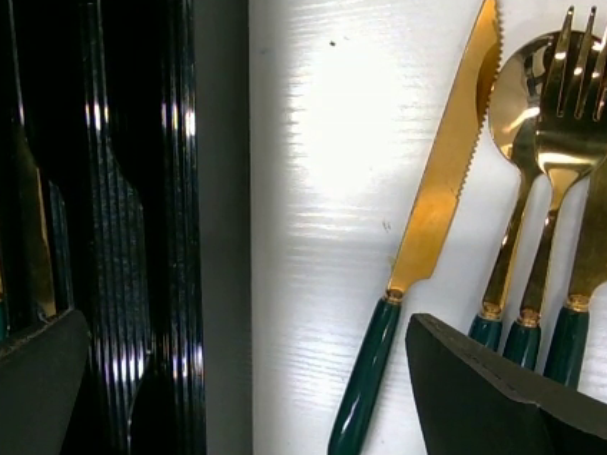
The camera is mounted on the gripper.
Looking at the image, how far left or right of the fingertips is the knife at column 468, row 102?
A: 7.9cm to the right
B: 7.9cm to the left
Answer: A
How far must you still advance to be level with the fork at column 573, row 142?
A: 7.0cm
B: 12.4cm
Answer: A
Is the knife at column 468, row 102 still farther away than 3.7cm along the line the tool tip is pointing?
A: Yes
B: No
Answer: A
left or right of the gripper, the fork at column 573, row 142?
A: left
B: right
Answer: B
